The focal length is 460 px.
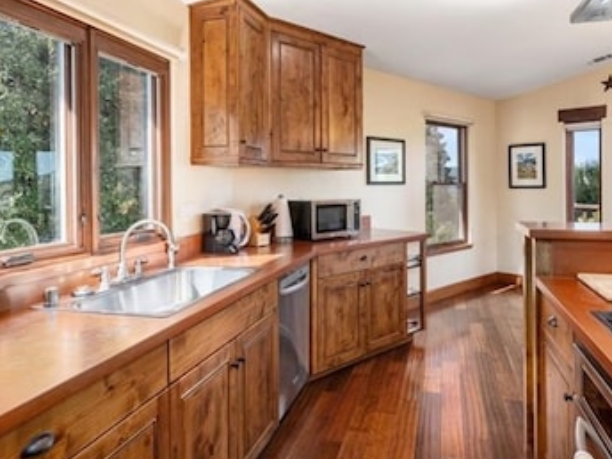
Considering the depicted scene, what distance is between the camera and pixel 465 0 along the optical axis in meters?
2.78

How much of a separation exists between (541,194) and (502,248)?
873 mm

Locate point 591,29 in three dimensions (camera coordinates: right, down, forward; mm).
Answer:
(2338, -1638, 3487)

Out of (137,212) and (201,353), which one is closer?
(201,353)

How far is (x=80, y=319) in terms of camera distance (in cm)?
161

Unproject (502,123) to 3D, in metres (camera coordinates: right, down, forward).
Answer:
(2.59, -1.40, 5.81)

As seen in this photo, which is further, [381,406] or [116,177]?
[381,406]

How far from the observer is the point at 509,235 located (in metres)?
5.83

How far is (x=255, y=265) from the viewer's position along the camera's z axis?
2.54m

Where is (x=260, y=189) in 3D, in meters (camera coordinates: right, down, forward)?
(-0.34, -0.33, 3.60)

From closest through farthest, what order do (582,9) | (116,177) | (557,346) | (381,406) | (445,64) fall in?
(582,9) → (557,346) → (116,177) → (381,406) → (445,64)

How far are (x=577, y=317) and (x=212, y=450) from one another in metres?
1.38

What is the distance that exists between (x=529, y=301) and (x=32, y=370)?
78.4 inches

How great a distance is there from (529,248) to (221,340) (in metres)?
1.48

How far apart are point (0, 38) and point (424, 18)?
8.21ft

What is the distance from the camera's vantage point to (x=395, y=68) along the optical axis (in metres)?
4.38

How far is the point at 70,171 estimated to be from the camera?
7.03 feet

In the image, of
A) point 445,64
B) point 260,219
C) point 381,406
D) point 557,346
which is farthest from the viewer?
point 445,64

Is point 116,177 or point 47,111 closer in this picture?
point 47,111

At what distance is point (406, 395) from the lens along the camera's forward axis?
3.02m

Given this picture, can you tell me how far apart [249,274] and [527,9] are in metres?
2.56

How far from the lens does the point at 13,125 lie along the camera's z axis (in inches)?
73.2

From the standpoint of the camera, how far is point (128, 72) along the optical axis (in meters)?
2.49
